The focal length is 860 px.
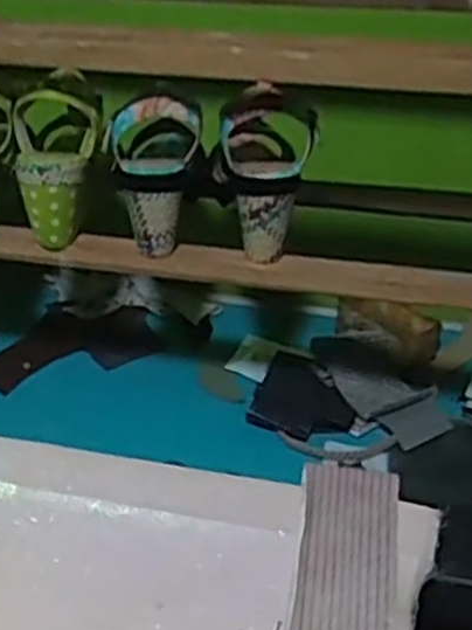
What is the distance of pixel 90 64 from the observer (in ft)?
2.42

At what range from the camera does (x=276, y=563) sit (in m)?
0.69

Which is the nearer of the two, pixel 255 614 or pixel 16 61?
pixel 255 614

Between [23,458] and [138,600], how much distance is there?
0.564 ft

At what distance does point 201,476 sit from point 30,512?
0.15 m

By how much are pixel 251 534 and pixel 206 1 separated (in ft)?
1.64

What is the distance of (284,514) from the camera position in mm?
720

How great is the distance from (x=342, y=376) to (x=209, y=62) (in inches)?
17.58

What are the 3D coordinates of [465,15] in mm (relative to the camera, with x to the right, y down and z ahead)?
(197, -257, 852)

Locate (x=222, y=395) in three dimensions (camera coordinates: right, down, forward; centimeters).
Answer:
(-1.7, 9.9, 105.8)

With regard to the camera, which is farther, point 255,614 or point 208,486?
point 208,486

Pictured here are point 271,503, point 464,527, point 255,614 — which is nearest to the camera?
point 255,614

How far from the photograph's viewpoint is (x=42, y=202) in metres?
0.80

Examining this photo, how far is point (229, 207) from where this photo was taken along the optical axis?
3.021 ft

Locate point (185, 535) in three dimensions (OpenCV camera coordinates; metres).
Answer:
(-0.042, 0.184, 0.704)

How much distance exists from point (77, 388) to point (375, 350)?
36.8 centimetres

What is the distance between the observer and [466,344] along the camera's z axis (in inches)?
47.18

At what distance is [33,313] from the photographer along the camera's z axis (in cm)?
117.9

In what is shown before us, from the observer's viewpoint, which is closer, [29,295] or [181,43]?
[181,43]

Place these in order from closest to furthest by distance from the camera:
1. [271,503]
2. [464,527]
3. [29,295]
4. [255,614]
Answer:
[255,614] → [271,503] → [464,527] → [29,295]

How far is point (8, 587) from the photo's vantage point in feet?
2.15

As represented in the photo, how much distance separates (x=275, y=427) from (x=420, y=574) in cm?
32.7

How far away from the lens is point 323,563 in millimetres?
688
